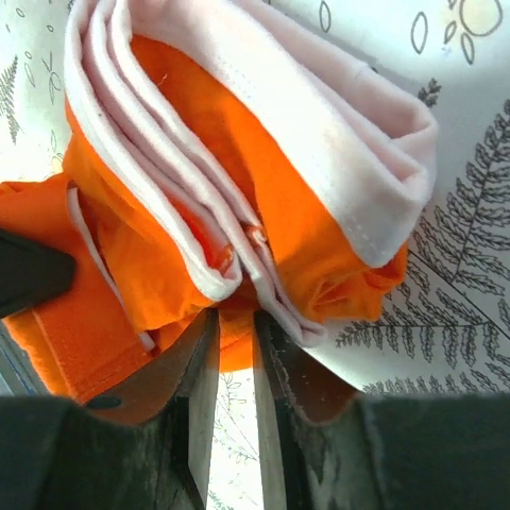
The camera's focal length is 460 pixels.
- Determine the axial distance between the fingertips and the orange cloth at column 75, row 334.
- roughly 0.7 cm
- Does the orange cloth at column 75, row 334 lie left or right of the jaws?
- left
